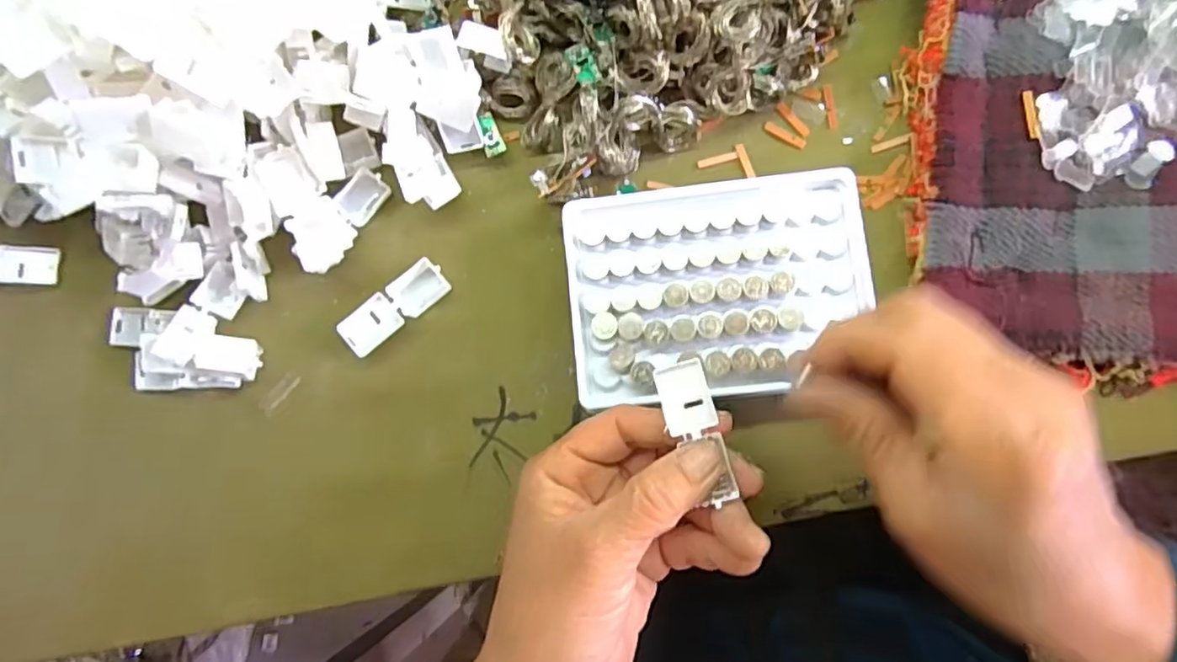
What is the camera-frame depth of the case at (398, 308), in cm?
31.1
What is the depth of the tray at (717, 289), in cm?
28.2
